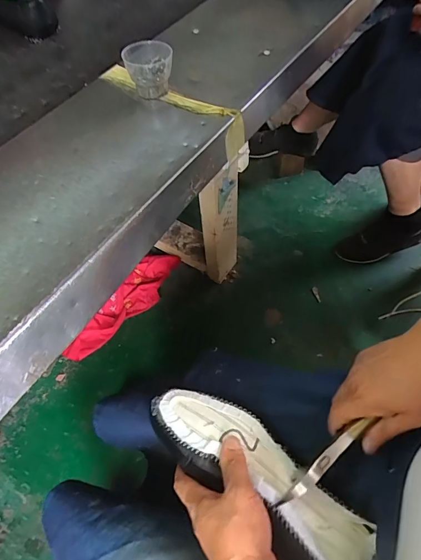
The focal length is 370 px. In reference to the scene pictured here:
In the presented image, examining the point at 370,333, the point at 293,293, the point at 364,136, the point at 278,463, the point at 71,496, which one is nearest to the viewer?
the point at 278,463

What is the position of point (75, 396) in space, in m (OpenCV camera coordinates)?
(-0.367, 0.318, 1.005)

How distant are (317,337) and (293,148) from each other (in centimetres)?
63.5

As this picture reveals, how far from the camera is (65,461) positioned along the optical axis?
0.916 m

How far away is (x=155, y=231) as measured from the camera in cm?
42.9

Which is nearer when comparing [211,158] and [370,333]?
[211,158]

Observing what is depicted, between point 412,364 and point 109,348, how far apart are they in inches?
34.78

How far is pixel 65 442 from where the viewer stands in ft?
3.088

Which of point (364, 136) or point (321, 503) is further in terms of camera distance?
point (364, 136)

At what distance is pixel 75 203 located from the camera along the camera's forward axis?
0.414 m

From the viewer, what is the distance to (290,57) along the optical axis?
1.785 feet

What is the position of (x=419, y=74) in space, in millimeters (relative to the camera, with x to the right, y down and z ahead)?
(435, -431, 772)

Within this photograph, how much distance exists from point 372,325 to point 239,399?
699mm

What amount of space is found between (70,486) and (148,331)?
0.635 m

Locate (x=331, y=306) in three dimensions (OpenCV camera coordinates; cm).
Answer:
(35.4, 7.7, 107.9)

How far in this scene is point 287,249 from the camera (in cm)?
121.6

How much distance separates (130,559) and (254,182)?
123.2cm

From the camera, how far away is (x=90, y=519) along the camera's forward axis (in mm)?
427

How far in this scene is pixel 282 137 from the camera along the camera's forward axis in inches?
48.54

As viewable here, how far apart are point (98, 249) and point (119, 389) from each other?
74.2cm

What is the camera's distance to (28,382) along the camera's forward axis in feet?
1.127

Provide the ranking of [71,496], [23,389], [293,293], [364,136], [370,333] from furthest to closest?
[293,293] → [370,333] → [364,136] → [71,496] → [23,389]
